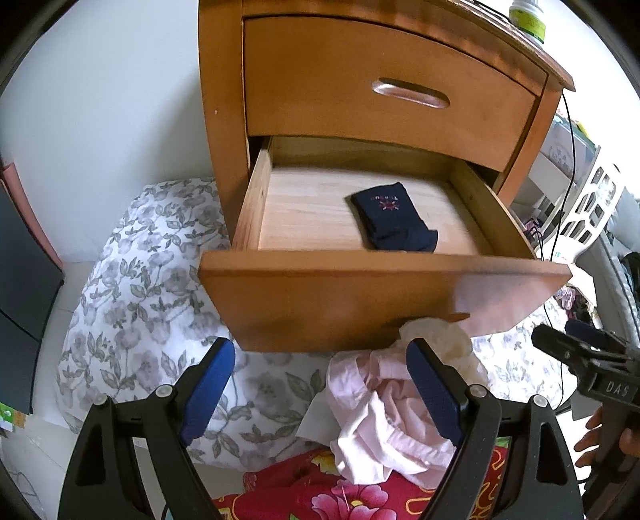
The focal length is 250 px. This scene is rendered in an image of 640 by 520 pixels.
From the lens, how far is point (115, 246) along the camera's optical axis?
1.513 ft

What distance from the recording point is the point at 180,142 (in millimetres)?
547

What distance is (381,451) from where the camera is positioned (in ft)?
0.48

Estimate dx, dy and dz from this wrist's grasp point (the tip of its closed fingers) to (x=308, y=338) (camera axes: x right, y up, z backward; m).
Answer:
(-0.010, -0.024, -0.093)

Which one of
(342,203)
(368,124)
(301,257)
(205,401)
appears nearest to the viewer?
(205,401)

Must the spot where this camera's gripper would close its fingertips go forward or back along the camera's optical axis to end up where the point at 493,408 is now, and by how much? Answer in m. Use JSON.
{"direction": "back", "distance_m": 0.074}

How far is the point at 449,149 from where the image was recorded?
261 mm

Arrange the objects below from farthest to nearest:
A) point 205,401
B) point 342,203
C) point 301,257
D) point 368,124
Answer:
point 342,203 > point 368,124 > point 301,257 > point 205,401

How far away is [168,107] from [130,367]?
0.64 meters

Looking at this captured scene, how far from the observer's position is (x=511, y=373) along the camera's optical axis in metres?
0.36

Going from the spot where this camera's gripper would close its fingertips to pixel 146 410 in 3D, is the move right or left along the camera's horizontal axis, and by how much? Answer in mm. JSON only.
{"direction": "left", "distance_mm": 57}

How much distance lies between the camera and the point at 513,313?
9.14 inches

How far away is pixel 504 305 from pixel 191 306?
469 millimetres

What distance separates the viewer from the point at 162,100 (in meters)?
0.43

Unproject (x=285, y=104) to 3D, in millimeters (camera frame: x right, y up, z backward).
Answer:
(-36, 183, -216)

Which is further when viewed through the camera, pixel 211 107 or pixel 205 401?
pixel 211 107

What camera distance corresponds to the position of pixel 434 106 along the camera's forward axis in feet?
0.70

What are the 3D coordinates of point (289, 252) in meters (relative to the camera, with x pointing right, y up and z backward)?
(-0.018, 0.014, -0.146)

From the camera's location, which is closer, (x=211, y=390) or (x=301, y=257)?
(x=211, y=390)

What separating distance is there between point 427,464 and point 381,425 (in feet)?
0.20

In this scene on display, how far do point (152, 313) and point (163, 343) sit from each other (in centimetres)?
7.0

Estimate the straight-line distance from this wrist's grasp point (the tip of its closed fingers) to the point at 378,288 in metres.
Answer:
0.06

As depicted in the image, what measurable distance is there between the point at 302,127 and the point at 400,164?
0.735 feet

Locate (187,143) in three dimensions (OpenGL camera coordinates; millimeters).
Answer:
(-375, 376, -554)

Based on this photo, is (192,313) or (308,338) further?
(192,313)

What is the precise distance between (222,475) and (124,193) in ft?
2.95

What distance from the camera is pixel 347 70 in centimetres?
18.6
